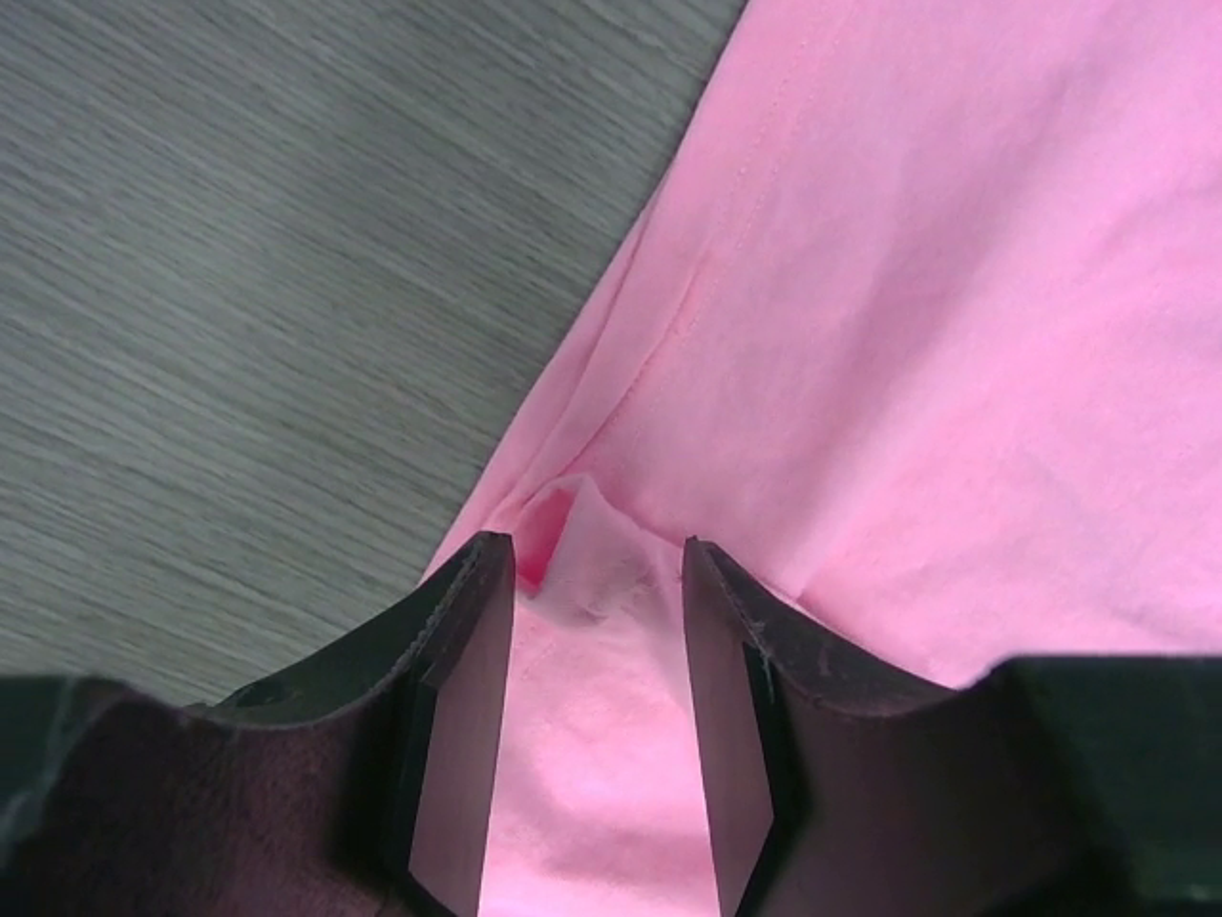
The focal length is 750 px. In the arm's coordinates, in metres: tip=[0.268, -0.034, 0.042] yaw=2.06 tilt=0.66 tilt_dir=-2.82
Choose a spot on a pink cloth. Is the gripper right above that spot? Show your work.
Pink cloth: pixel (892, 352)
Going straight down, the gripper lands at: (584, 522)
Error right in the picture ≈ 0.073 m
Error up in the picture ≈ 0.037 m
Picture right, in the arm's axes = (cos(yaw), sin(yaw)) = (cos(2.06), sin(2.06)) = (-0.470, 0.883)
Picture up, in the arm's axes = (-sin(yaw), cos(yaw)) = (-0.883, -0.470)
Move = error right × picture right + error up × picture up = 0.073 × (-0.470, 0.883) + 0.037 × (-0.883, -0.470) = (-0.067, 0.047) m
Goal = tip + move = (0.268, -0.034) + (-0.067, 0.047) = (0.201, 0.013) m
Distance to move = √((-0.067)² + 0.047²) = 0.082 m
Lined up (within 0.02 m)? 0.082 ≥ 0.02, so no
